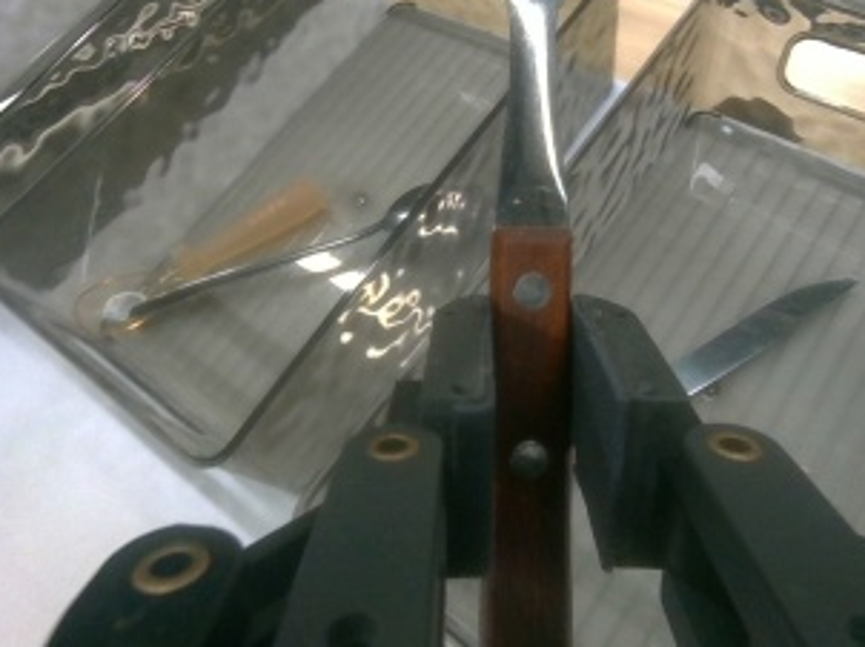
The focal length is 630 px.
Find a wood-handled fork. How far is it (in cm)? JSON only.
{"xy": [528, 336], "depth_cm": 8.6}
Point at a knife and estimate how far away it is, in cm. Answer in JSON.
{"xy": [766, 336], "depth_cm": 25.4}
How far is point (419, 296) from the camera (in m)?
0.249
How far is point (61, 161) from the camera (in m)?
0.257
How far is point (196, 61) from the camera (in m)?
0.318
